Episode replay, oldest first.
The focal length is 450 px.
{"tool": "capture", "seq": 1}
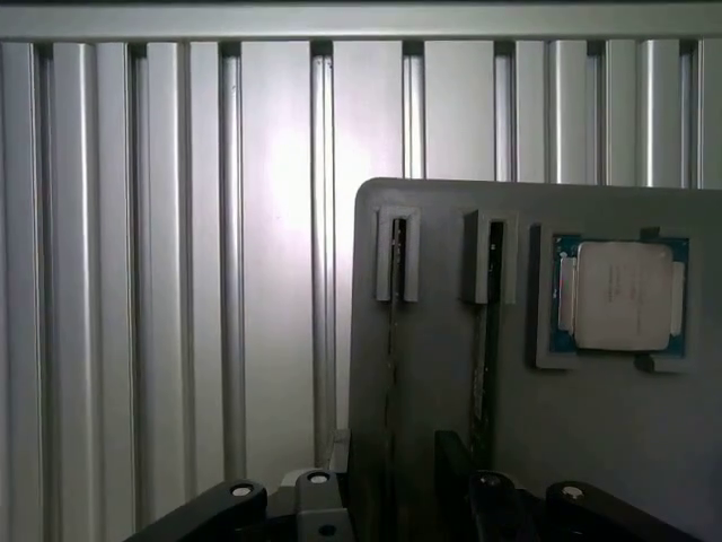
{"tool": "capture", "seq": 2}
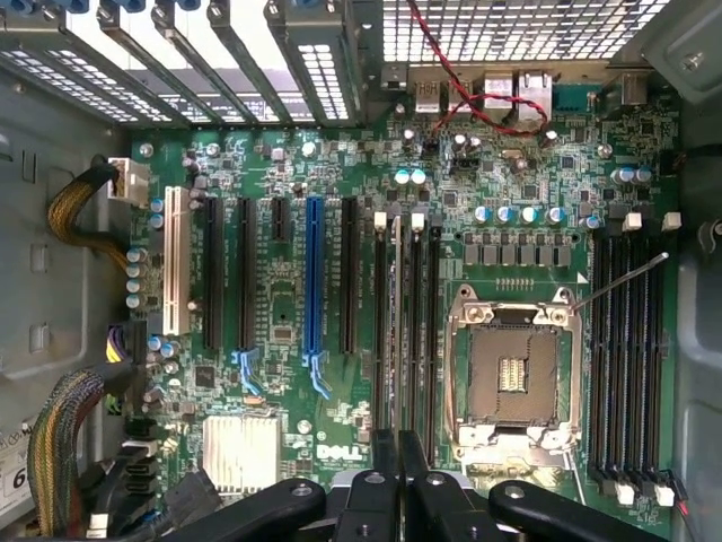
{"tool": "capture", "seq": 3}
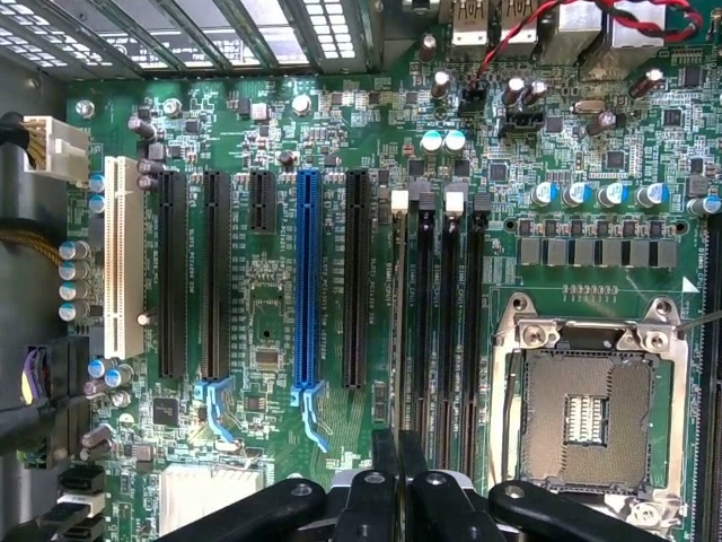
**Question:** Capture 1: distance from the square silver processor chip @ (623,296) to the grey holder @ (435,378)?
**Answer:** 80mm

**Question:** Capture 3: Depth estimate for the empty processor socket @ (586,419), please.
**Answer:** 182mm

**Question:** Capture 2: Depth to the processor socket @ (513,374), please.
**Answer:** 257mm

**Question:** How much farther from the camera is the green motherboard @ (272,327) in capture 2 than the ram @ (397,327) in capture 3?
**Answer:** 82mm

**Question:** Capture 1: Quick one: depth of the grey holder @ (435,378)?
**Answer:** 185mm

